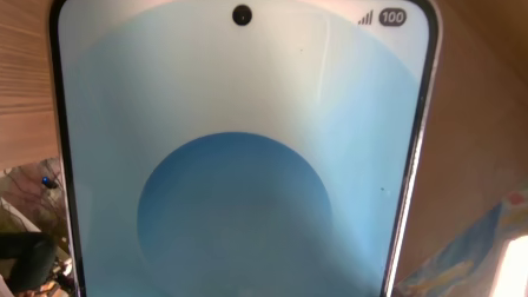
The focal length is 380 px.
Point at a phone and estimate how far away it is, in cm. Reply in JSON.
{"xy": [243, 91], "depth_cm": 7.1}
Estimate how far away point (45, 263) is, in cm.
176.9
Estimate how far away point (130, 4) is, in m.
0.067
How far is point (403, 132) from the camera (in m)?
0.072
